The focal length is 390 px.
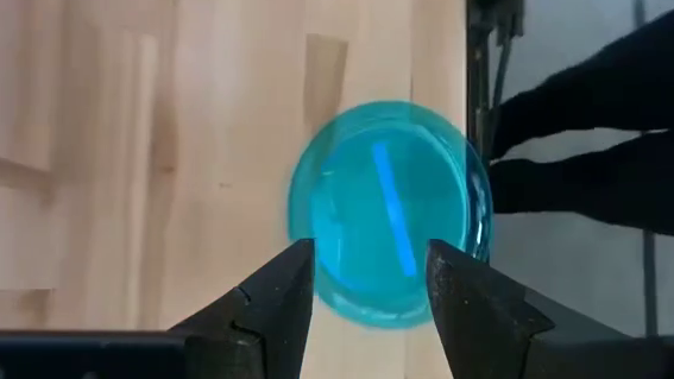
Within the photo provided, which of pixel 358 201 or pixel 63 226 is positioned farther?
pixel 358 201

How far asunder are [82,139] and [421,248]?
24.4 cm

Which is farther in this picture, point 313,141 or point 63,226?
point 313,141

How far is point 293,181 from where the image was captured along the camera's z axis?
278mm

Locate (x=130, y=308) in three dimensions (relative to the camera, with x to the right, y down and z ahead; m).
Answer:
(-0.124, 0.071, 0.229)

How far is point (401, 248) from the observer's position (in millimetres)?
300

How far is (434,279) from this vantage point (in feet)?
0.317

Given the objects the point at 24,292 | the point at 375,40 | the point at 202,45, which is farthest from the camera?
the point at 375,40

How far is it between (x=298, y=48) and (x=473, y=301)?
25.0cm

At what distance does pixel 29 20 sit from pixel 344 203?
22.6cm

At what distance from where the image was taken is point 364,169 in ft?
0.969

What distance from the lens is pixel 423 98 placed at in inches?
12.61

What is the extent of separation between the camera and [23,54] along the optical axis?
0.731 ft

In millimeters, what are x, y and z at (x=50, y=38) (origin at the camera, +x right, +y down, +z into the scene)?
(-171, -90, 228)

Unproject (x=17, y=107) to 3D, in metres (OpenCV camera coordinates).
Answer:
(-0.183, -0.047, 0.220)

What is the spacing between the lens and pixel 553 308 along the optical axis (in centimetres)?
6.7

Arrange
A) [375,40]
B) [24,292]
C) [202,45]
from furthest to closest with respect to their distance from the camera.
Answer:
[375,40], [202,45], [24,292]

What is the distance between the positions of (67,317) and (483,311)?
0.786 feet

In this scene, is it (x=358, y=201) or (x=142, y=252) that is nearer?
(x=142, y=252)

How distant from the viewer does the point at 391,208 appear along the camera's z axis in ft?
0.984

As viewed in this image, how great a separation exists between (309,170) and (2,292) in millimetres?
192

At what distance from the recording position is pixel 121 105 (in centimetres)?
23.9

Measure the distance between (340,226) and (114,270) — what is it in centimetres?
14.9
